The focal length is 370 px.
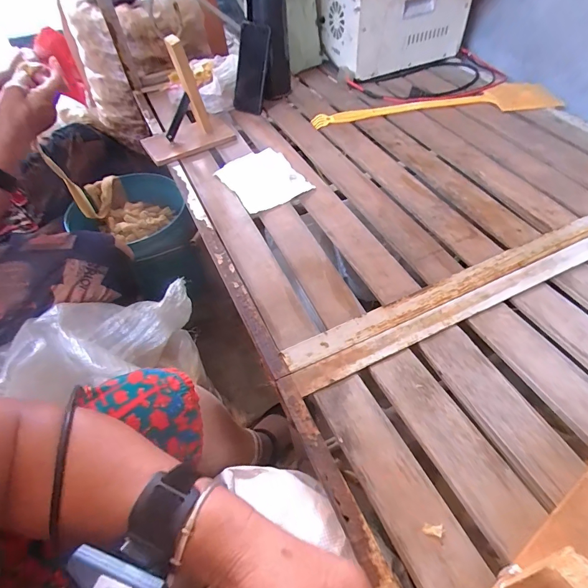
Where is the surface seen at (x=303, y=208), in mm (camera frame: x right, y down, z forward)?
(17, -151, 652)

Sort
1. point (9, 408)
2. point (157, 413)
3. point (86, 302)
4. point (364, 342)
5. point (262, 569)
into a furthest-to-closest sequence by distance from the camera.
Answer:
1. point (86, 302)
2. point (364, 342)
3. point (157, 413)
4. point (9, 408)
5. point (262, 569)

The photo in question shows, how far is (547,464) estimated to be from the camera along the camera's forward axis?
1.155 ft

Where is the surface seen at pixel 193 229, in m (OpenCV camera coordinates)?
(-0.209, -0.134, 0.769)

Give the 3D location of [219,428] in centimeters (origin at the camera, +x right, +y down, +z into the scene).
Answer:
(-9.8, 17.8, 49.0)

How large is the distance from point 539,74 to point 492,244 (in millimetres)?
569

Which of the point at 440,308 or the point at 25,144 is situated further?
the point at 25,144

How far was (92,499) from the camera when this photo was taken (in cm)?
25.0

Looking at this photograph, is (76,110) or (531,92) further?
(76,110)

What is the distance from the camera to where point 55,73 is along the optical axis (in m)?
0.56

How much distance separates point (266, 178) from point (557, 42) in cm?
68.3

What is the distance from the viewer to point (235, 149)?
2.416 ft

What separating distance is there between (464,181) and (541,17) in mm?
497

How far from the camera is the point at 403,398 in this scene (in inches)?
16.00

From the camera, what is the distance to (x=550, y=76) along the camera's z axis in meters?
0.81

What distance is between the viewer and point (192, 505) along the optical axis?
0.829ft

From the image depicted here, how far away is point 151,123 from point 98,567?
81.7cm

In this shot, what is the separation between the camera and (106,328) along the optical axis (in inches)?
22.58

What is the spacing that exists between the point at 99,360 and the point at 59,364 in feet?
0.18

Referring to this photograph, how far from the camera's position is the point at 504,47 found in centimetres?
89.8

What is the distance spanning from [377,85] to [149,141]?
1.824ft

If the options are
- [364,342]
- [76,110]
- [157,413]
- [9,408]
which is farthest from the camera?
[76,110]

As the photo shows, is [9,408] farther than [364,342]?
No
